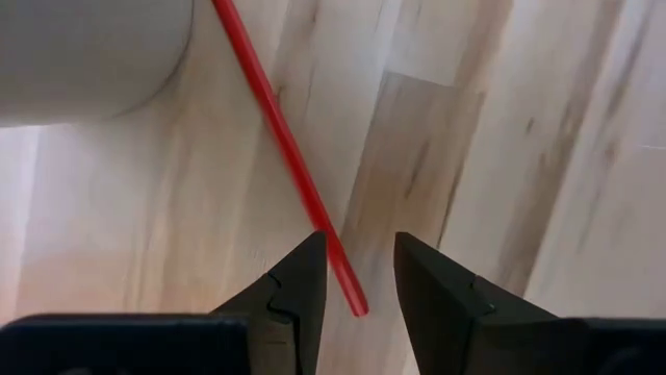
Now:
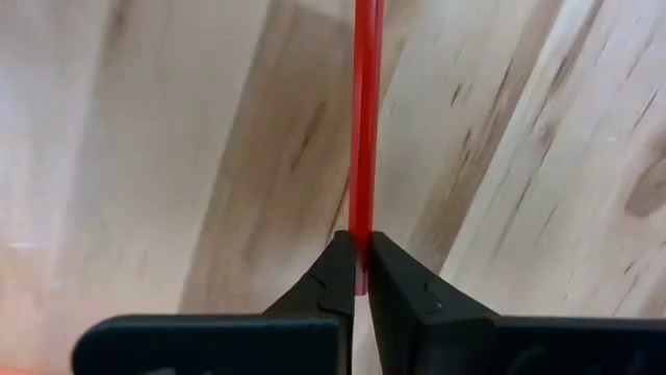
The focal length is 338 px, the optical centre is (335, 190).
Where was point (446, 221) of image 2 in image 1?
[532, 229]
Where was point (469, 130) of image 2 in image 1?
[543, 154]
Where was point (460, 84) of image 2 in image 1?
[532, 119]
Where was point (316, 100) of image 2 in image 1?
[421, 143]
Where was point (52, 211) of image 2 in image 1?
[227, 245]
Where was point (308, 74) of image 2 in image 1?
[413, 124]
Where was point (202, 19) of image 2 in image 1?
[335, 94]
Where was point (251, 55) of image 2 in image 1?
[371, 115]
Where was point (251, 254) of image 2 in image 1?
[375, 268]
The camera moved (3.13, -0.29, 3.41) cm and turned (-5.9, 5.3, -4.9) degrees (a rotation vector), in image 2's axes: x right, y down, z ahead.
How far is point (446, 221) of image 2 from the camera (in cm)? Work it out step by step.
Same point in image 1: (532, 229)
Lens distortion: small
With the camera's turn undone = (532, 229) rotated by (5.9, -5.3, 4.9) degrees = (488, 207)
Shift in x = 488 - 446 = 42 px
Pixels from centre = 488 - 335 = 153 px
Depth = (focal length * move right - pixels from centre * move ahead) / shift = (338 * 3.13 - 153 * 3.41) / 42 = (1057.94 - 521.73) / 42 = 536.21 / 42 = 12.8 cm
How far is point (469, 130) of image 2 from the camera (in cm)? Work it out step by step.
Same point in image 1: (543, 154)
Lens distortion: small
With the camera's turn undone = (543, 154) rotated by (5.9, -5.3, 4.9) degrees = (508, 137)
Shift in x = 508 - 469 = 39 px
Pixels from centre = 508 - 335 = 173 px
Depth = (focal length * move right - pixels from centre * move ahead) / shift = (338 * 3.13 - 173 * 3.41) / 39 = (1057.94 - 589.93) / 39 = 468.01 / 39 = 12.0 cm
